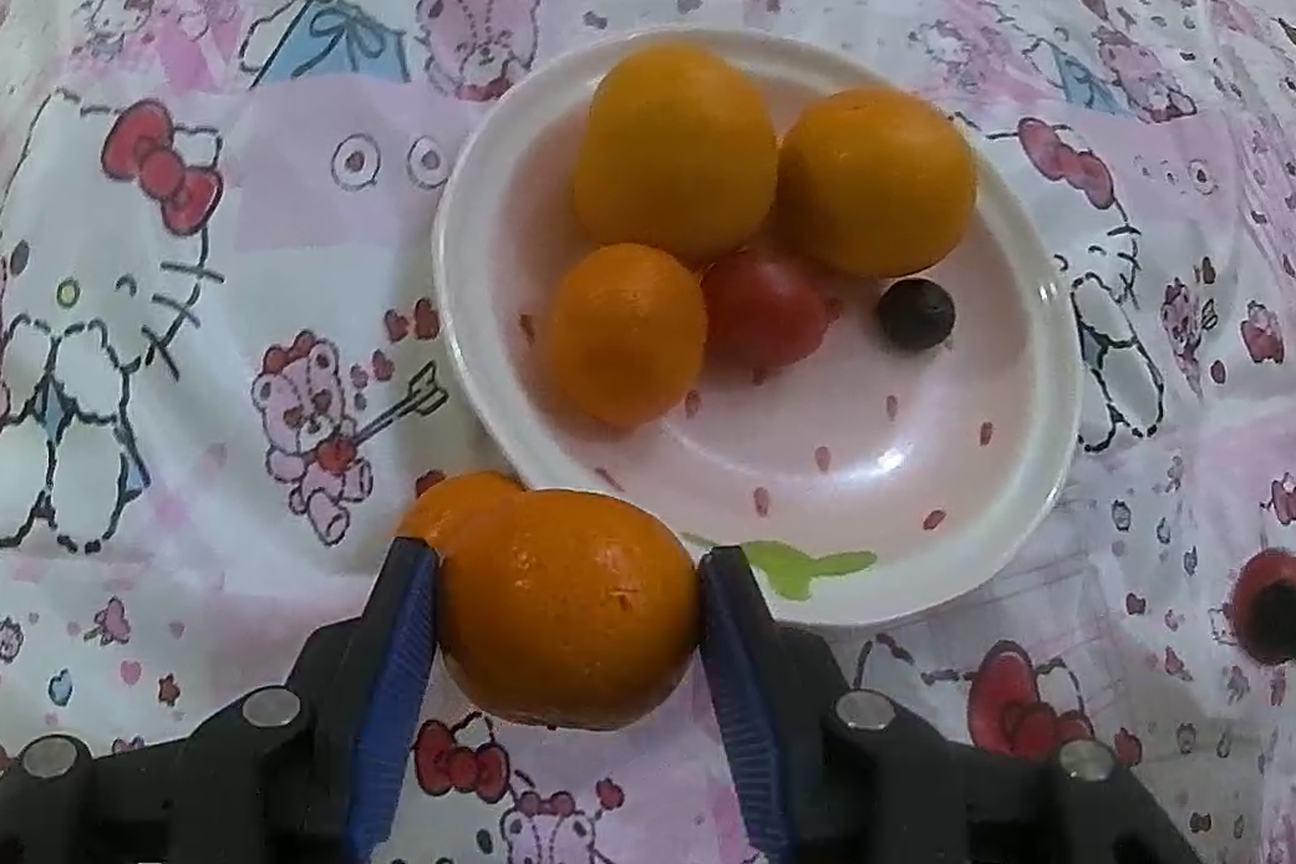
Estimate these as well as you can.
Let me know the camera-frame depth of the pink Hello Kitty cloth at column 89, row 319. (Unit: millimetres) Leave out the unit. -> 174
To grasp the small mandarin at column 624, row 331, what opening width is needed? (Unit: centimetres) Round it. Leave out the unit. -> 4
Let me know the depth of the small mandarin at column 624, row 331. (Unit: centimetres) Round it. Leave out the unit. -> 18
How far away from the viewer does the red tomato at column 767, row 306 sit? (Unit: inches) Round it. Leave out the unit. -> 8
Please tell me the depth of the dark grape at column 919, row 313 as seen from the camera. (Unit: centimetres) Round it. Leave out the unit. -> 22
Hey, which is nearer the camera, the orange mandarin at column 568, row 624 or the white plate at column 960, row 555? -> orange mandarin
